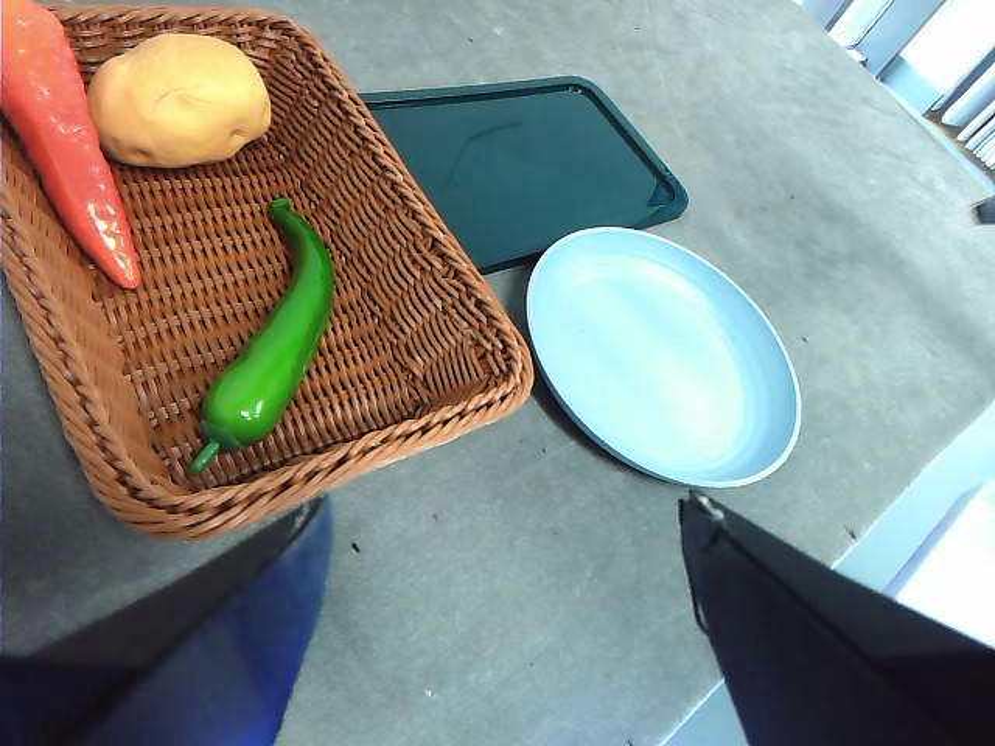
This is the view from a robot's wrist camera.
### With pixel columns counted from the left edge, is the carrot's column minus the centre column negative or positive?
Negative

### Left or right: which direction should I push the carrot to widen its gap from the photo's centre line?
Left

